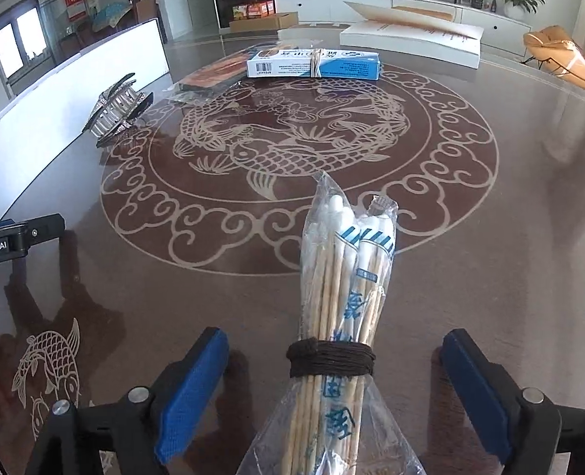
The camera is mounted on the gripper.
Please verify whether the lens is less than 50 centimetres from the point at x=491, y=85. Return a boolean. True
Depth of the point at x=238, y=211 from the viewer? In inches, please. 6.9 inches.
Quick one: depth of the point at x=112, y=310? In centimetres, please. 14.4 centimetres.
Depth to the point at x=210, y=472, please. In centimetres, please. 8.9 centimetres.
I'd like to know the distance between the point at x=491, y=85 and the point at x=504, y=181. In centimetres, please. 19.7 centimetres.
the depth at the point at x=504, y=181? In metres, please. 0.163 metres.
